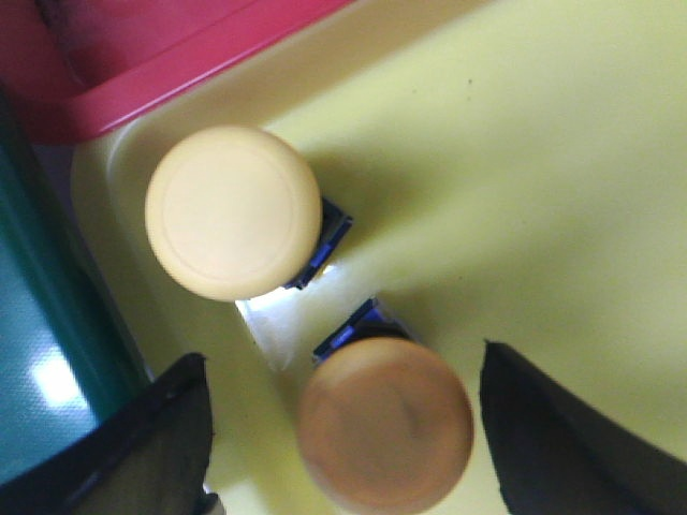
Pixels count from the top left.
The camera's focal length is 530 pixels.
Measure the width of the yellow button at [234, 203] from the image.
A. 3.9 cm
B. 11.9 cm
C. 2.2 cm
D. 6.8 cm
A. 3.9 cm
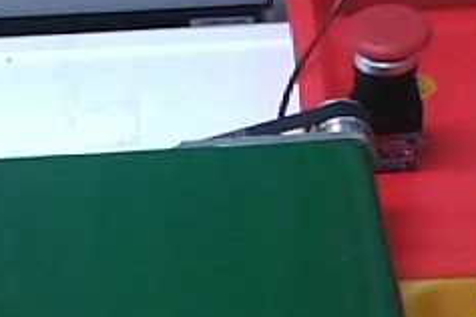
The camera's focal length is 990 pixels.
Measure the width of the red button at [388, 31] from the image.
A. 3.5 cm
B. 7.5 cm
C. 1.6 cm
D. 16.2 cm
A. 3.5 cm
